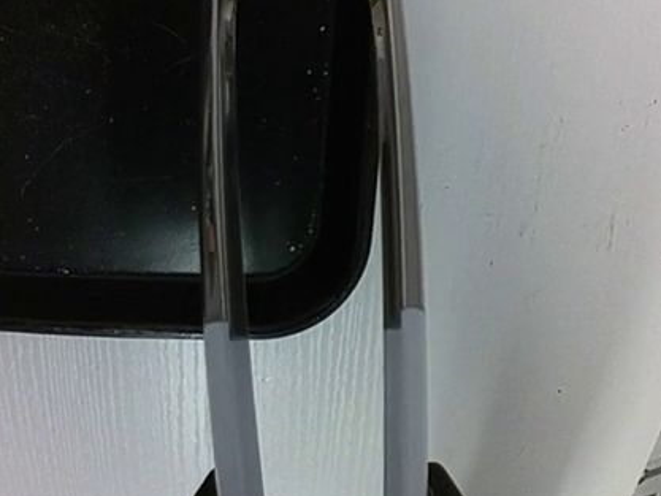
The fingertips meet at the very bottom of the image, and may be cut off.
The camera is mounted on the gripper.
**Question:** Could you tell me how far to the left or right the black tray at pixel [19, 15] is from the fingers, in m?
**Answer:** Left by 0.114 m

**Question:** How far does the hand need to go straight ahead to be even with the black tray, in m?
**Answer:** 0.128 m

